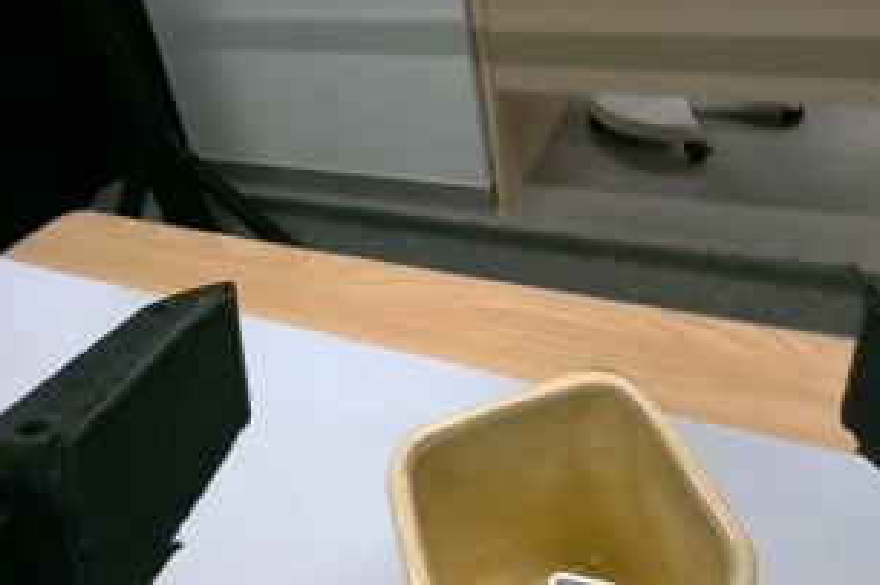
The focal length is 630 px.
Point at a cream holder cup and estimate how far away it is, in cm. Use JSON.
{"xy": [549, 485], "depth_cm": 21.6}
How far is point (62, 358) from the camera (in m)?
0.406
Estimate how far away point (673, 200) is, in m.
1.594
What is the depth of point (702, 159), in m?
1.729
